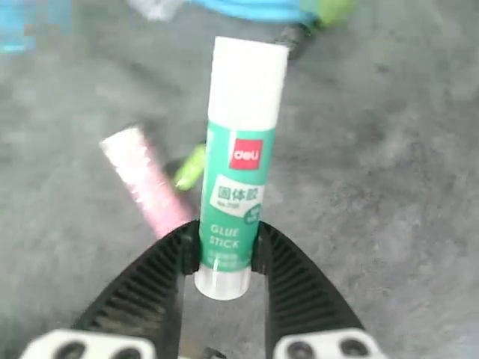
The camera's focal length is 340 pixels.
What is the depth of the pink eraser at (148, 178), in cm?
16.5
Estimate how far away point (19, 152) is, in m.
0.174
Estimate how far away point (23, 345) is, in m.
0.214
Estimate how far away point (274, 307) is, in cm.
9.0
